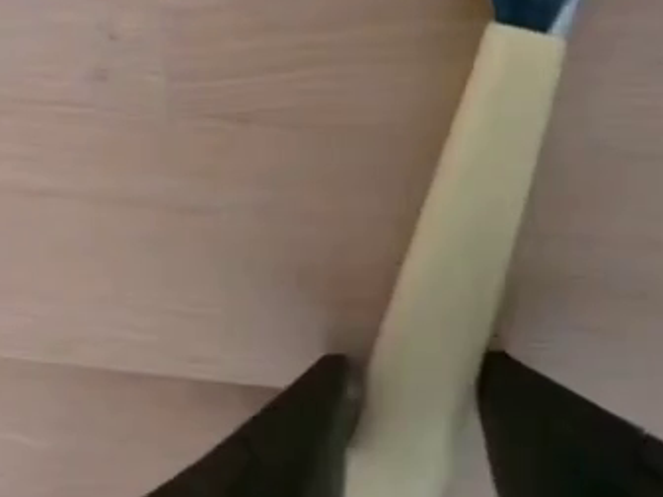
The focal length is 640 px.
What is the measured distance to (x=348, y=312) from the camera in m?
0.105

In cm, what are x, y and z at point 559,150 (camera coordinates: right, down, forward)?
(3.3, -1.4, 9.2)

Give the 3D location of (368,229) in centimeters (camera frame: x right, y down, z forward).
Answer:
(0.6, -0.3, 9.9)

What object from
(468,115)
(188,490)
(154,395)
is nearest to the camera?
(188,490)

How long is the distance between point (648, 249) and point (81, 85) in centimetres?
8.8

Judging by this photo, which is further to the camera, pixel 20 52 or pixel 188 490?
pixel 20 52

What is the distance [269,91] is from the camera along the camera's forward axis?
91 millimetres

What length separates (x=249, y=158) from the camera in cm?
9.6

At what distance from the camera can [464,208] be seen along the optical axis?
88 millimetres

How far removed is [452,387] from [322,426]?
29mm

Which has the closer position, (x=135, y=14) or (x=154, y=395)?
(x=135, y=14)

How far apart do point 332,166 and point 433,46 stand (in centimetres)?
2.2

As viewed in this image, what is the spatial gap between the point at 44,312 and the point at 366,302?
5.6cm

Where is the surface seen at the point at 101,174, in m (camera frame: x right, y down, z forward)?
(-0.035, -0.011, 0.099)

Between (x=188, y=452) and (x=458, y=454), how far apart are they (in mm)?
51

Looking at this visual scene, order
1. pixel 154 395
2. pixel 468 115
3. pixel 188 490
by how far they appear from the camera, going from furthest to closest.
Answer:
1. pixel 154 395
2. pixel 468 115
3. pixel 188 490

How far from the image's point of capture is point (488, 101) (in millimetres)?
83

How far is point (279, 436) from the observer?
73 millimetres

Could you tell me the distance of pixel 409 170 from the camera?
94mm

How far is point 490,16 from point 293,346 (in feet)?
0.197

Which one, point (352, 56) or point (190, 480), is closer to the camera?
point (190, 480)

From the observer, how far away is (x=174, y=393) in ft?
0.380

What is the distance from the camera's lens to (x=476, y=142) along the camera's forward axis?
0.279ft
